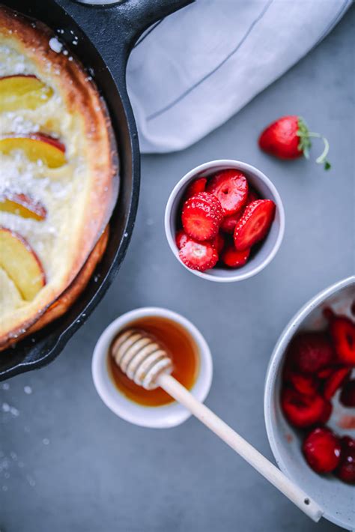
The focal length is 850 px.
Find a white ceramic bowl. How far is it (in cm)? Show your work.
Location: (259, 187)
Edges: (193, 169), (264, 267)
Apparent size = √((264 - 193)² + (267 - 169)²) = 121 px
Actual size ≈ 6.9 cm
Depth = focal length × actual size / apparent size = 850 × 6.9 / 121 = 48.5 cm
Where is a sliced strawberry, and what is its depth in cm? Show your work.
Location: (254, 223)
Edges: (237, 249), (270, 199)
Apparent size = √((270 - 237)² + (249 - 199)²) = 60 px
Actual size ≈ 3.4 cm
Depth = focal length × actual size / apparent size = 850 × 3.4 / 60 = 48.2 cm
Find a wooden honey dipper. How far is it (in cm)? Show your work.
Location: (159, 374)
Edges: (117, 336), (320, 516)
Apparent size = √((320 - 117)² + (516 - 336)²) = 271 px
Actual size ≈ 16.2 cm
Depth = focal length × actual size / apparent size = 850 × 16.2 / 271 = 50.8 cm
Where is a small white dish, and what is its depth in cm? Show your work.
Location: (132, 407)
Edges: (94, 348), (202, 401)
Apparent size = √((202 - 94)² + (401 - 348)²) = 120 px
Actual size ≈ 7.4 cm
Depth = focal length × actual size / apparent size = 850 × 7.4 / 120 = 52.4 cm
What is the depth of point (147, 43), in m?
0.526
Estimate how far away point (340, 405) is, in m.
0.547
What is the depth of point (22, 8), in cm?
49.1
